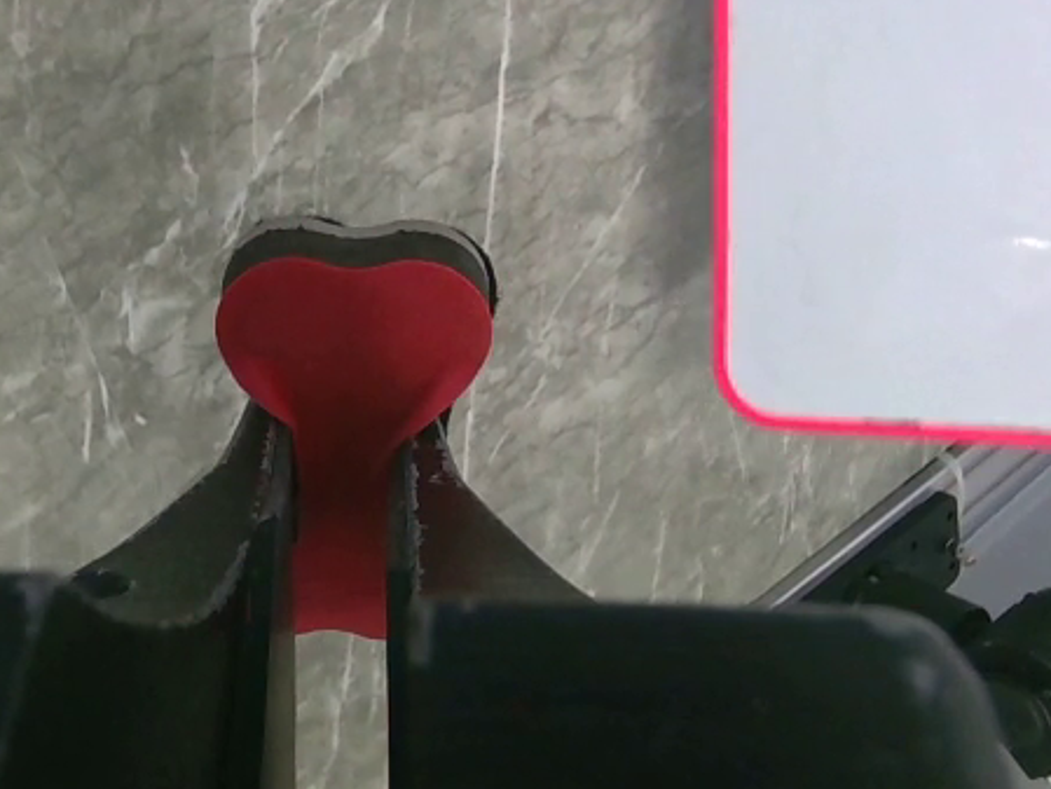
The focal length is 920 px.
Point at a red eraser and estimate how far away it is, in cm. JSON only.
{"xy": [349, 331], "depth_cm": 12.4}
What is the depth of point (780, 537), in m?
0.521
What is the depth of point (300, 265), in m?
0.122
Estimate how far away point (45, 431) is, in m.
0.303
